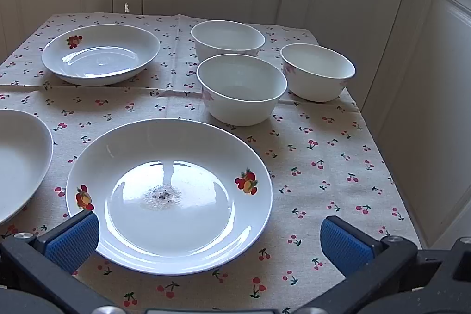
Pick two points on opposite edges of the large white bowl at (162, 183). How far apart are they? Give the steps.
Physical span: about 17.5 cm
Edges: (66, 188), (271, 205)
Apparent span = sqrt((271 - 66)^2 + (205 - 188)^2) = 206 px
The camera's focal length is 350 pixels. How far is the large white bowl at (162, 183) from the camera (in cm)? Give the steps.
Distance from the camera = focal length * physical span / apparent span = 350 * 17.5 / 206 = 29.7 cm
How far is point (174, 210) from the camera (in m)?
0.301
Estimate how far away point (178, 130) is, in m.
0.356
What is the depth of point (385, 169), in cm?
38.1
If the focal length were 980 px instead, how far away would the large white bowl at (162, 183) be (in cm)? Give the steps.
Distance from the camera = focal length * physical span / apparent span = 980 * 17.5 / 206 = 83.3 cm
